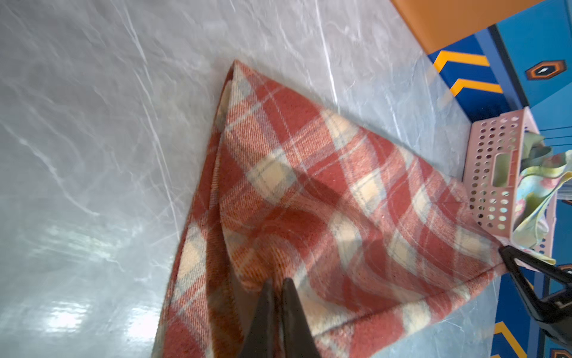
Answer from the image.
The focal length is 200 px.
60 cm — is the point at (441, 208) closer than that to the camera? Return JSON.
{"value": true}
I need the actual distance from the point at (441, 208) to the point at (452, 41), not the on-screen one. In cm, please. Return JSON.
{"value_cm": 28.6}
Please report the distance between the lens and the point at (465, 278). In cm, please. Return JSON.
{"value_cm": 28.6}
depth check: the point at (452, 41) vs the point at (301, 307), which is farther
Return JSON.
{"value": "point at (452, 41)"}
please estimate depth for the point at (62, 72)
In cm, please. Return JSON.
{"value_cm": 13.7}
